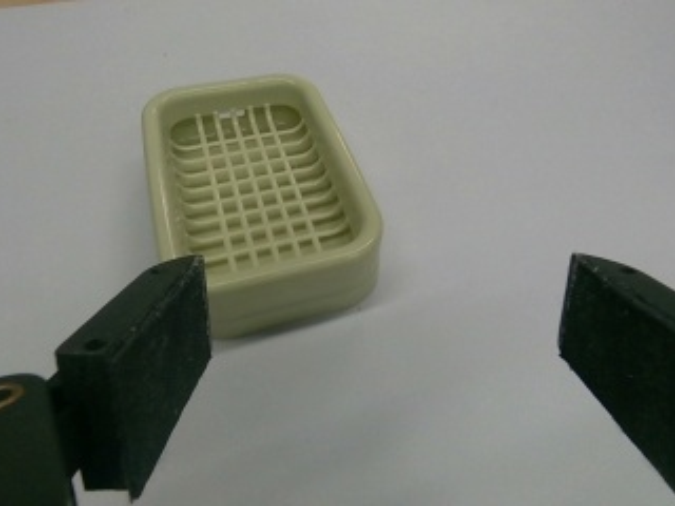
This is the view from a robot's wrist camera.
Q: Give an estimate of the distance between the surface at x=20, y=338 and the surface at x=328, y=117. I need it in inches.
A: 6.2in
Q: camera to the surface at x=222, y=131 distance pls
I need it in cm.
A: 22.9cm
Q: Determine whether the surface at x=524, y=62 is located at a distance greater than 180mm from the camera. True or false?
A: True
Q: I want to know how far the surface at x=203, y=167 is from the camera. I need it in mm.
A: 217mm
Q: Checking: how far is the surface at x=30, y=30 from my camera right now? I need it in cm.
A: 30.3cm
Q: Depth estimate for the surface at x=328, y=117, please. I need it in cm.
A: 21.4cm
